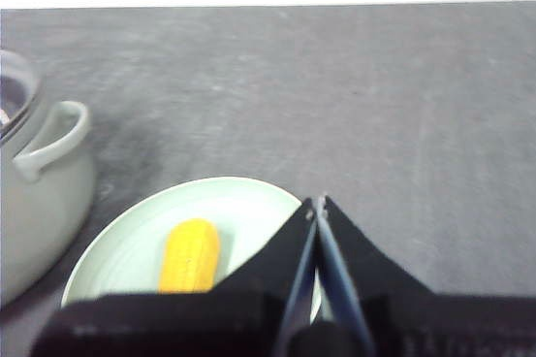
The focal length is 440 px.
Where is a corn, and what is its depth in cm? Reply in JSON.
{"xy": [190, 254], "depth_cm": 33.4}
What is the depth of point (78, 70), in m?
0.652
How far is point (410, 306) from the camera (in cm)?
5.6
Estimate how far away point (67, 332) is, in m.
0.052
